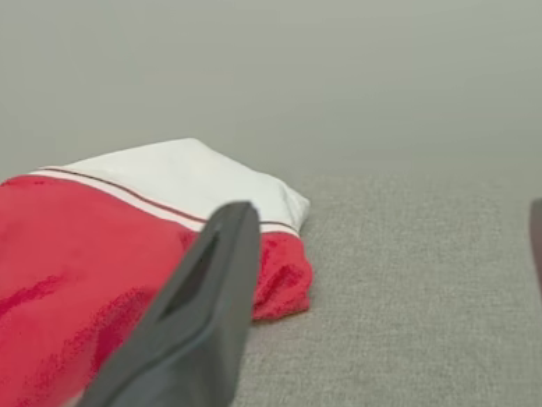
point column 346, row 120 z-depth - 0.843 m
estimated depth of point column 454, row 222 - 0.397 m
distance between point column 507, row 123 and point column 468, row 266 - 0.487 m
